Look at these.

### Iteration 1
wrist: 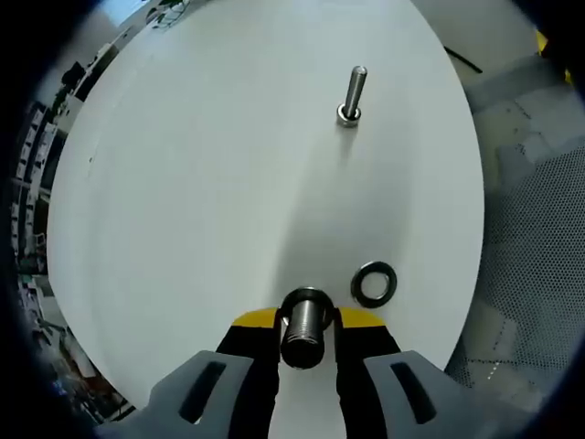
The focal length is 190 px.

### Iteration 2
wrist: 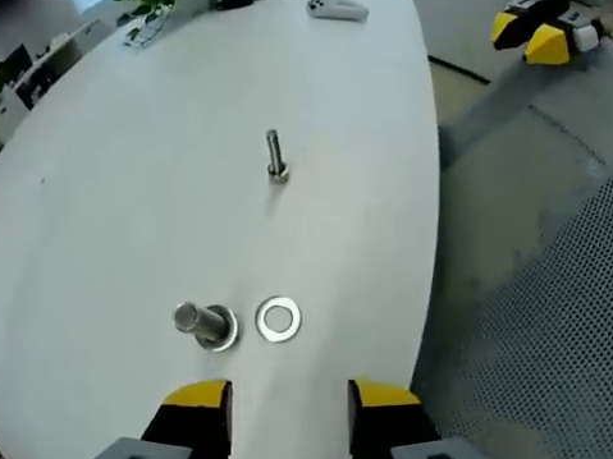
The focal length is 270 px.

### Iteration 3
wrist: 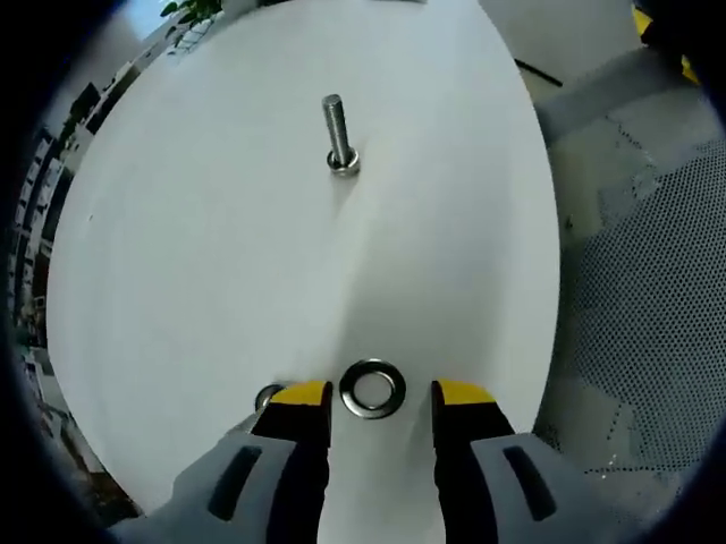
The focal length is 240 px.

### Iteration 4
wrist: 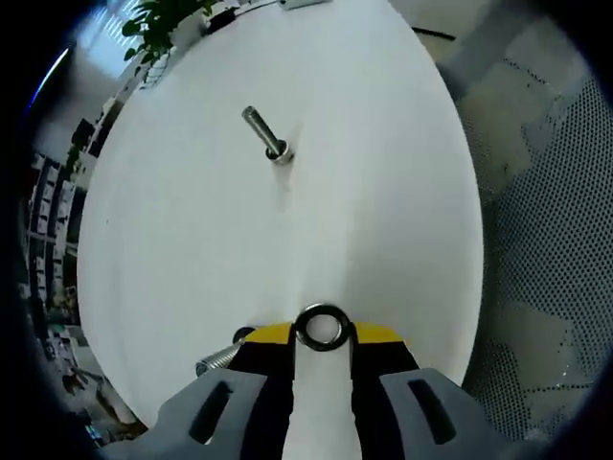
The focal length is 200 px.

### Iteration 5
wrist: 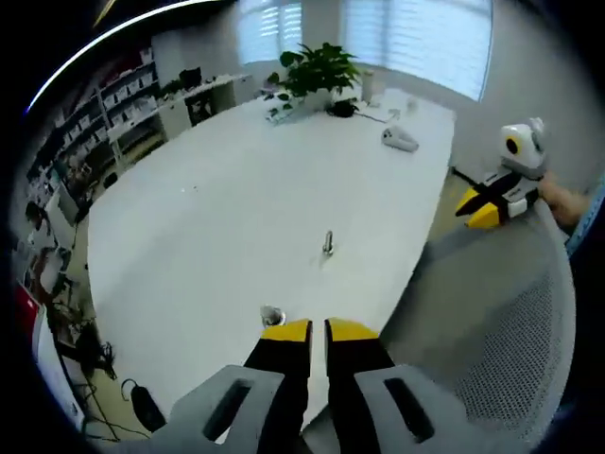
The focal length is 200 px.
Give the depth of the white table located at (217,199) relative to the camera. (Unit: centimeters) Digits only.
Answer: 47.9
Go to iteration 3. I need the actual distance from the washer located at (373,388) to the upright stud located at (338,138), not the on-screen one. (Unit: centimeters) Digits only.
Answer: 14.3
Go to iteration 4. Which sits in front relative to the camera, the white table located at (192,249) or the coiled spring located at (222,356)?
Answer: coiled spring
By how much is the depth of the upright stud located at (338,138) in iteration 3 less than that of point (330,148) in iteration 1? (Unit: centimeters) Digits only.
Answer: 3.5
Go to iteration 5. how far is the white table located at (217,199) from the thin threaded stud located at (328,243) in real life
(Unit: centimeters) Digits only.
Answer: 32.3
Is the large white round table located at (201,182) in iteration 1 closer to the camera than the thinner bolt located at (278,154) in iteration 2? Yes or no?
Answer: Yes
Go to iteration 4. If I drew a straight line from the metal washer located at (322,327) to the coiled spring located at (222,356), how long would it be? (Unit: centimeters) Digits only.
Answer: 7.4
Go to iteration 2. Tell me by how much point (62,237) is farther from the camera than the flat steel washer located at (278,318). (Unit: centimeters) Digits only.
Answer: 4.3
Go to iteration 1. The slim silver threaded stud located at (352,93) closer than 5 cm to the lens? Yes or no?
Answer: No
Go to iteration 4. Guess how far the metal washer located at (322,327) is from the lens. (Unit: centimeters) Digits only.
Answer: 13.6
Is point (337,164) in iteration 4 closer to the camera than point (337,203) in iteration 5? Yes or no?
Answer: Yes
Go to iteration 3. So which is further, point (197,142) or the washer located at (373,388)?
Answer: point (197,142)
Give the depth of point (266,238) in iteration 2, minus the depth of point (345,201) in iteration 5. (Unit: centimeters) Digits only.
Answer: -22.9
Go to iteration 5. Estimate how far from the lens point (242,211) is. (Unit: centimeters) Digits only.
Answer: 45.0
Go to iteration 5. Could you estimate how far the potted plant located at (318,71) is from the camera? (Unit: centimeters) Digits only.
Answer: 64.6
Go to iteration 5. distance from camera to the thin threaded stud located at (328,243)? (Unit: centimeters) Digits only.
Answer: 35.5
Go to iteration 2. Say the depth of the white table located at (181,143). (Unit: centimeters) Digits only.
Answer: 30.2
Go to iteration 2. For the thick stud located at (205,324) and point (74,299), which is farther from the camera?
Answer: point (74,299)
